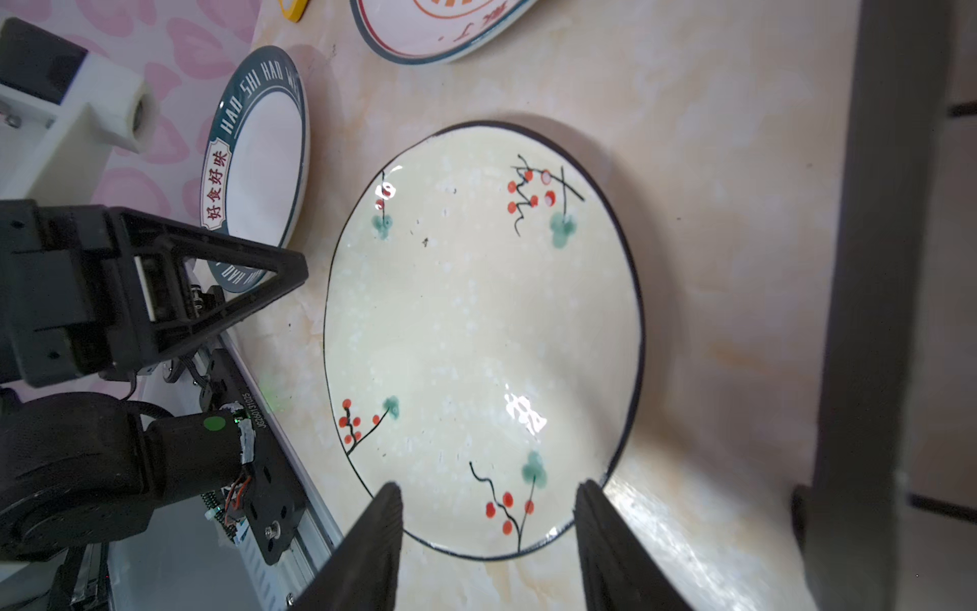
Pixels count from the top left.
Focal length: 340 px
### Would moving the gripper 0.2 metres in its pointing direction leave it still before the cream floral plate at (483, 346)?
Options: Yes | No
No

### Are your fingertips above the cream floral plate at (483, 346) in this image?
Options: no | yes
no

